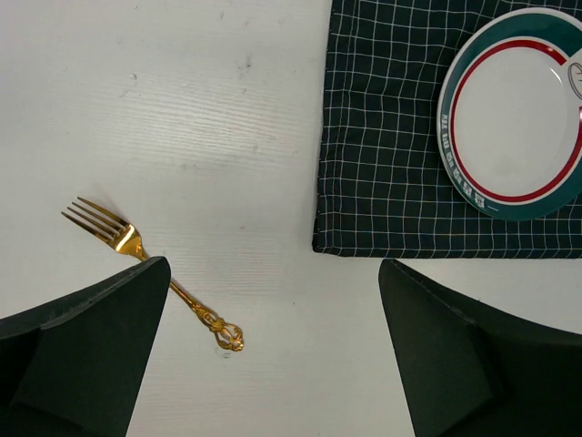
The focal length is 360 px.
Which is closer to the robot gripper's fingertips: the plate seen at (510, 108), or the gold fork seen at (110, 228)? Answer in JSON.
Answer: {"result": "gold fork"}
Moving the dark checked cloth seen at (388, 200) horizontally to reach the plate seen at (510, 108): right or left? Answer in JSON.
Answer: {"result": "right"}
Relative to the photo, should the plate seen at (510, 108) be pushed down or up so it arrives at the dark checked cloth seen at (388, 200)? Answer in JSON.
Answer: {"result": "down"}
Suppose the gripper extends 0.3 m forward. Do the fingertips end up beyond the point level with the dark checked cloth seen at (388, 200)? Answer in JSON.
Answer: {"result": true}
